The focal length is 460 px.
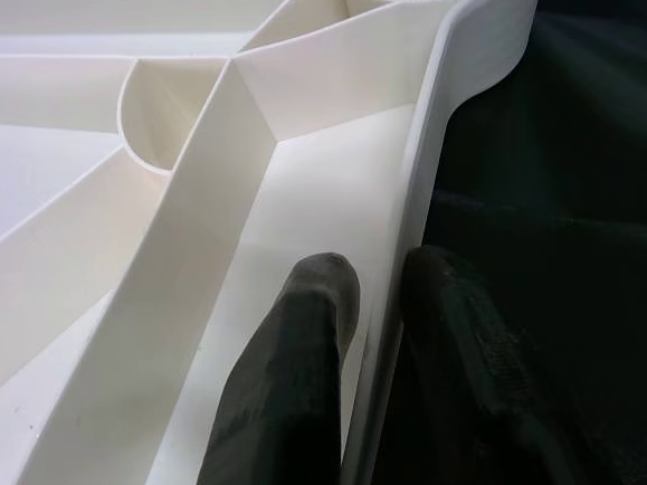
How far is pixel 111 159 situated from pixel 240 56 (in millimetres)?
51

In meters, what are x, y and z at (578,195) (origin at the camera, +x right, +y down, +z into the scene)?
(0.066, -0.012, 0.115)

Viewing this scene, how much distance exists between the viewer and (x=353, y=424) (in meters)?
0.08

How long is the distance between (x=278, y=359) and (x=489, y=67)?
4.51 inches

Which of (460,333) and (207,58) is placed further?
(207,58)

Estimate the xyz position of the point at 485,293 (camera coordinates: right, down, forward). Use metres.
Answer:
(0.026, 0.008, 0.072)

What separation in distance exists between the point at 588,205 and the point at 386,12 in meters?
0.07

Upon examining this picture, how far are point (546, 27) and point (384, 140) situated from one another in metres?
0.07

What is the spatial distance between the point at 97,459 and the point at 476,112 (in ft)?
0.46

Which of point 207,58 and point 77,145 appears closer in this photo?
point 207,58

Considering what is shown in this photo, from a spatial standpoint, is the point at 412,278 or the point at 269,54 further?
the point at 269,54

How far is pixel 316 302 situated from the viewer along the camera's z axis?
72 millimetres

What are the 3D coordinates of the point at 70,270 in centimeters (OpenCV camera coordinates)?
(-7.9, 0.9, 14.3)

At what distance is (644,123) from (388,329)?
9.6 cm

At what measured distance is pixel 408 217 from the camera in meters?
0.10

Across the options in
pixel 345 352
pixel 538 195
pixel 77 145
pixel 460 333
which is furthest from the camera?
pixel 77 145

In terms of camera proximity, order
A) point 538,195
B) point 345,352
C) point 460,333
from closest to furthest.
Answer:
point 460,333 → point 345,352 → point 538,195

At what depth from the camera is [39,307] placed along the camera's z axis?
5.54 inches

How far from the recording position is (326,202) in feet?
0.48

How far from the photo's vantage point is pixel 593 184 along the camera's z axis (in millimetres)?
115

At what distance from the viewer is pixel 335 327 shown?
7.1 centimetres

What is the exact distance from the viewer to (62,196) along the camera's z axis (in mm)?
137

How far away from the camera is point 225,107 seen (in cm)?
14.2
